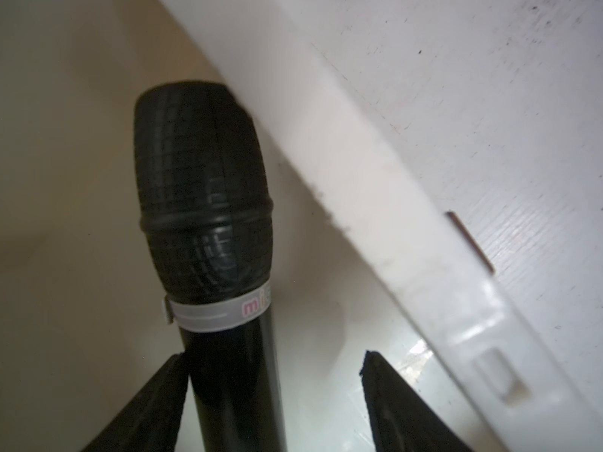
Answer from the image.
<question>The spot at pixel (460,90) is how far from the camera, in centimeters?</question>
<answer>16.2 cm</answer>
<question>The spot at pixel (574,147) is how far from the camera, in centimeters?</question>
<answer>15.9 cm</answer>
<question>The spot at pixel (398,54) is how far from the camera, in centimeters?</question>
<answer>16.3 cm</answer>
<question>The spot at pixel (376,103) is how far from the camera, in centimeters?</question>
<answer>17.0 cm</answer>
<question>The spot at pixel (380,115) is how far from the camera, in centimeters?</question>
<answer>17.0 cm</answer>
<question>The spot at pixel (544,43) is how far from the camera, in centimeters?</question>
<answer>15.3 cm</answer>
